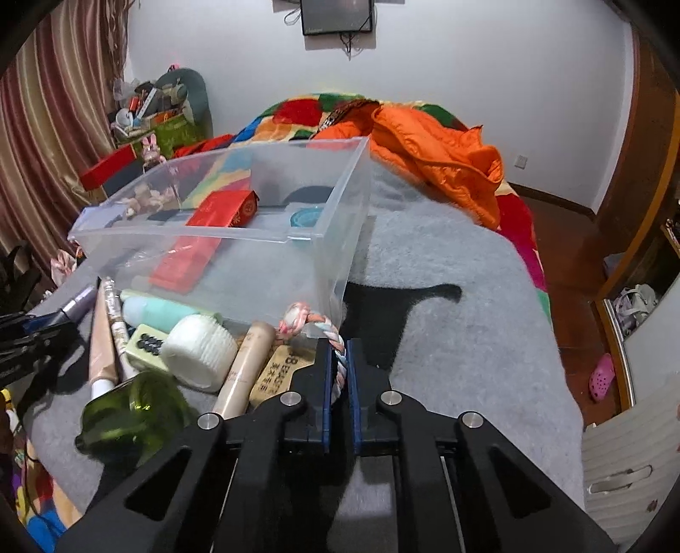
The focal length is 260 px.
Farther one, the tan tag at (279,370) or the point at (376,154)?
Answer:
the point at (376,154)
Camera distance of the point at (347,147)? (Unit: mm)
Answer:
214 millimeters
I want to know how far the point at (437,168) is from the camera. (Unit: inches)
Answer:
12.9 inches
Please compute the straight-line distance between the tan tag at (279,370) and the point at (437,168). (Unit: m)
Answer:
0.338 meters
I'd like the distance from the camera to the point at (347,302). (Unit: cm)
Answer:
17.3 centimeters
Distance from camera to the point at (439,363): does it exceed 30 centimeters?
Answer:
nope
